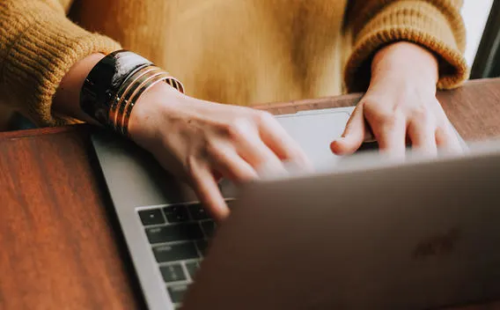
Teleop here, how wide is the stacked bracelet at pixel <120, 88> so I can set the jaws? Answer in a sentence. The stacked bracelet at pixel <120, 88> is approximately 62 mm in width.
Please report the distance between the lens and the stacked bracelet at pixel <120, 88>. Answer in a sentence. The scene depth at the stacked bracelet at pixel <120, 88> is 634 mm.
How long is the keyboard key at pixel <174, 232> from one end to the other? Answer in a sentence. The maximum extent of the keyboard key at pixel <174, 232> is roughly 35 mm.
